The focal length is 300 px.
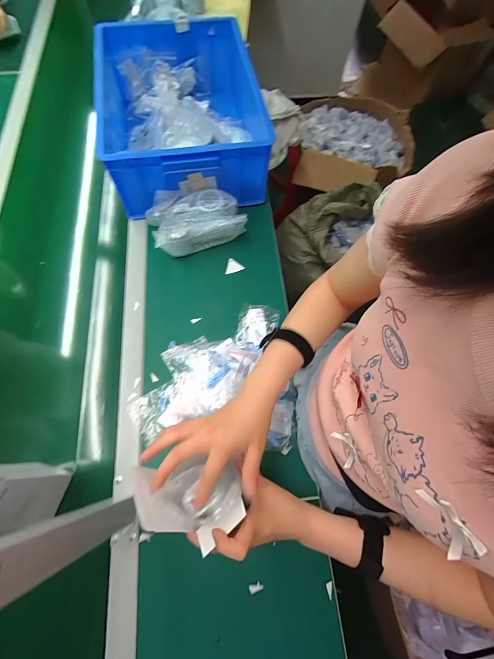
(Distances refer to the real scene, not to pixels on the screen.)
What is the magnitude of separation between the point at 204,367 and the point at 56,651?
90.9 centimetres

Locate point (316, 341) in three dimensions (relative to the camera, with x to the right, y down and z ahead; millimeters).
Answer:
(94, 17, 403)

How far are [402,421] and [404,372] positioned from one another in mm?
40

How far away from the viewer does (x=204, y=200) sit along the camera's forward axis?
0.652 metres

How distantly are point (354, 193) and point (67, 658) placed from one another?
164.0 cm

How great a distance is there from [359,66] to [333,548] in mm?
2721

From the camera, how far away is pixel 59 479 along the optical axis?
0.463m

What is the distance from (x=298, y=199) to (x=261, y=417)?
125.6cm

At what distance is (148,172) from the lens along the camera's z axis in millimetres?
599

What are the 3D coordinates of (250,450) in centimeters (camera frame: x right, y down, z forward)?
(0.4, 12.9, 31.5)

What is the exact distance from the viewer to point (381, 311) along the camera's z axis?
0.260m

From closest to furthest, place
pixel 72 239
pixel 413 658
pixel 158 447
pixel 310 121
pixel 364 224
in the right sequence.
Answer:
1. pixel 158 447
2. pixel 413 658
3. pixel 72 239
4. pixel 364 224
5. pixel 310 121

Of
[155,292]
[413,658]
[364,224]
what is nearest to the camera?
[155,292]

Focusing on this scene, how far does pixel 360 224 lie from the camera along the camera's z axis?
1116mm

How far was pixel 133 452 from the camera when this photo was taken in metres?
0.515

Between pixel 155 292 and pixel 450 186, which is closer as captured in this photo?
pixel 450 186

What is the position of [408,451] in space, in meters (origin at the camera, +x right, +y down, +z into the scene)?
(0.125, 0.095, 0.230)

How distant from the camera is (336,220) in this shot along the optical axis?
107.4 cm

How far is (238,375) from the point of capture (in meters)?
0.532

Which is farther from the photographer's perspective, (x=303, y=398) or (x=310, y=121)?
(x=310, y=121)

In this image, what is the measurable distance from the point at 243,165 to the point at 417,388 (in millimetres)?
560

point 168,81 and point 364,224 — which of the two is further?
point 364,224

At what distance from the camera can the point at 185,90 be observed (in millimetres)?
835
